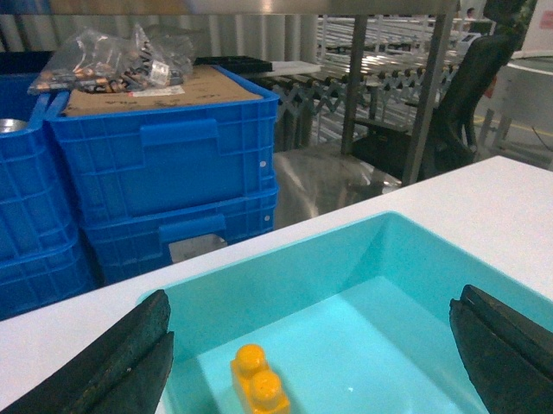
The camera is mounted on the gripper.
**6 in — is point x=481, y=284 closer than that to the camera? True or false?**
False

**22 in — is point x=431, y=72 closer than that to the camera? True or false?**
False

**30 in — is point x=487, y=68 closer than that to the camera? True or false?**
False

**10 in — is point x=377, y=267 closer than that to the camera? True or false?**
False

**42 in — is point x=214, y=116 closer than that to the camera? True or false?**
True

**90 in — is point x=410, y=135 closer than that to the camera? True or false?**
True

